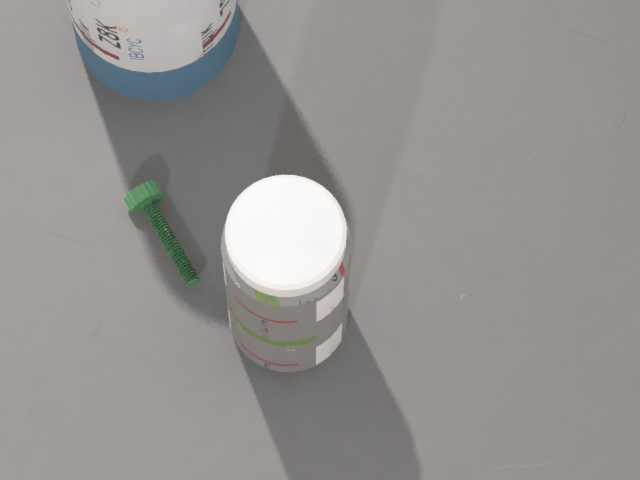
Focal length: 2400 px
Work out how far the jar @ x=287, y=272 is from the camera's viewpoint. Give it in m. No need to be exact. 1.1 m
What depth does the camera see the point at x=426, y=279 at, in m? No need to be exact. 1.2 m
Give me the range from the camera to the bolt @ x=147, y=205. Give it in m. No need to be exact. 1.2 m
